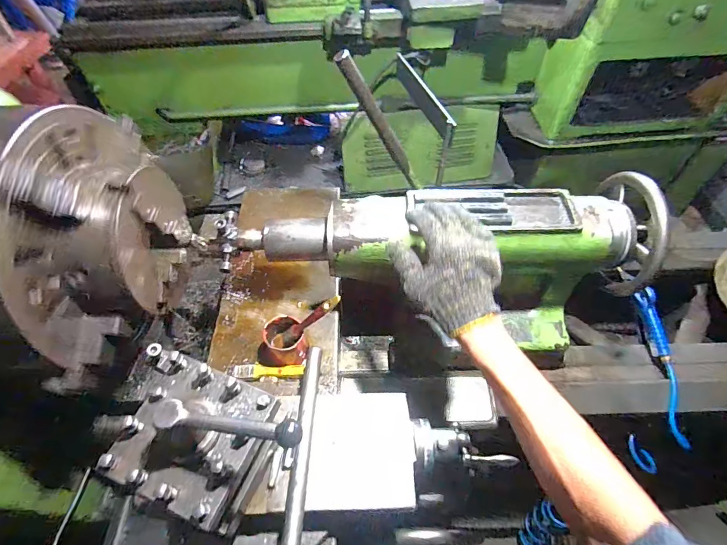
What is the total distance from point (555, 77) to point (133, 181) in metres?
1.440

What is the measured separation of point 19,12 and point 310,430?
6.459ft

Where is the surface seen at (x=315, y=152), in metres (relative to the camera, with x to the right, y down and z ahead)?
(-0.224, -0.559, 1.821)

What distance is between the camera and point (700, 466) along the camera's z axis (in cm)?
99.4

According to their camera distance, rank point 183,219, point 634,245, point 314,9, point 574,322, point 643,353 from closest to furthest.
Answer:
point 634,245 < point 183,219 < point 643,353 < point 574,322 < point 314,9

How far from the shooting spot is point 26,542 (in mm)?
1171

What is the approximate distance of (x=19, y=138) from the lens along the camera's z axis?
1.521 ft

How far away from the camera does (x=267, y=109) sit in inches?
65.70

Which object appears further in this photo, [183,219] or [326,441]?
[183,219]

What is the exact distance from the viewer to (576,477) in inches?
13.41

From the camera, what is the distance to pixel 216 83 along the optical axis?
155.7 centimetres

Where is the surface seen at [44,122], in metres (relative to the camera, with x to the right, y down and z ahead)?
(-0.405, -0.190, 0.499)

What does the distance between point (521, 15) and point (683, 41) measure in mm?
638

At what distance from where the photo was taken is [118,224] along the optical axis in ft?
1.688

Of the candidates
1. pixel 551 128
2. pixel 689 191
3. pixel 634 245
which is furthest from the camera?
pixel 689 191

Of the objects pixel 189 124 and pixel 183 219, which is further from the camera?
pixel 189 124

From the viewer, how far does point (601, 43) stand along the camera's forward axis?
1.214 meters

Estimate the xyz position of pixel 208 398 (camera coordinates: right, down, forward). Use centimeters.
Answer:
(-17.5, 14.2, 44.4)

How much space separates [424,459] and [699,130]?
1.765 metres

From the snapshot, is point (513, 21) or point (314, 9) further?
point (314, 9)

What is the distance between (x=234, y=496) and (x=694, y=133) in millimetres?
1967

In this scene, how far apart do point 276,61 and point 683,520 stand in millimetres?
1961

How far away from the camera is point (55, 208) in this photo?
0.480 m
